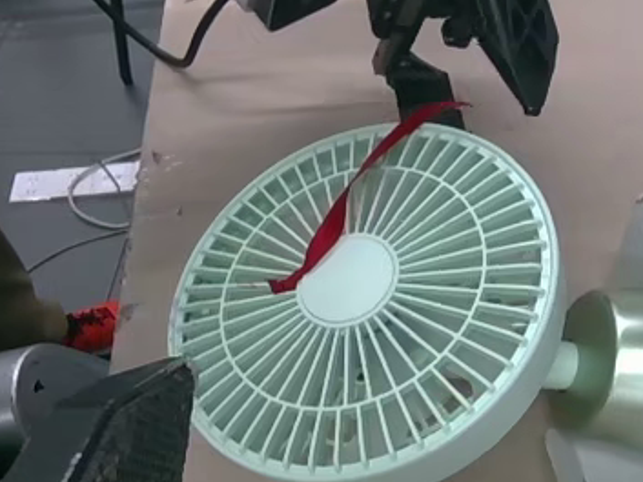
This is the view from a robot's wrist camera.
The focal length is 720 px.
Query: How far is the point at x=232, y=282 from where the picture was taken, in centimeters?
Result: 26.8 centimeters
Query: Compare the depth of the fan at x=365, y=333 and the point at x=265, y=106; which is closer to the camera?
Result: the fan at x=365, y=333
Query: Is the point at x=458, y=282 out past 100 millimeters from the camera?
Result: yes
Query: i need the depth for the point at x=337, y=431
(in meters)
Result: 0.213 meters
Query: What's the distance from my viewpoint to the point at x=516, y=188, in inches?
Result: 9.5 inches
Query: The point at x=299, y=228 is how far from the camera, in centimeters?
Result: 27.9 centimeters
